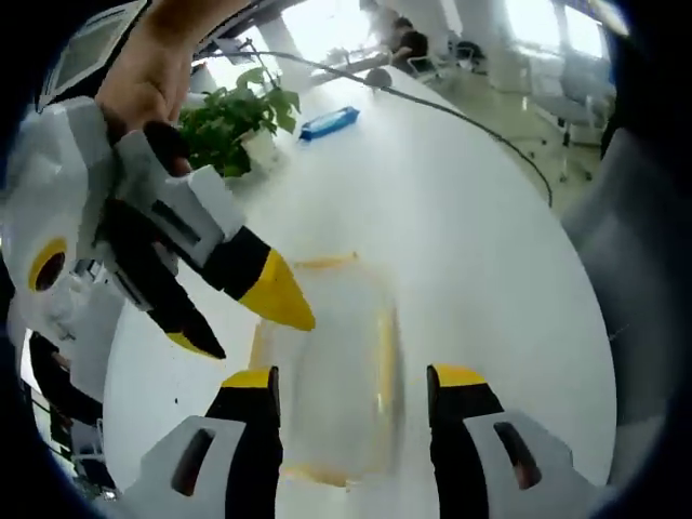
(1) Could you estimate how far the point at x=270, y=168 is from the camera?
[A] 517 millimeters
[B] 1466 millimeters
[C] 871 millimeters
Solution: [A] 517 millimeters
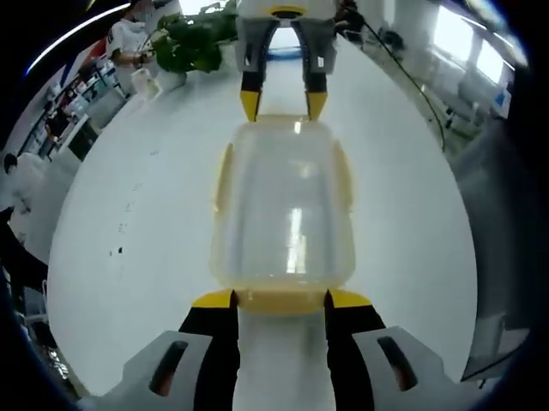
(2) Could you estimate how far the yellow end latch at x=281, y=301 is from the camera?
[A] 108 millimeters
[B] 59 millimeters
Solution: [A] 108 millimeters
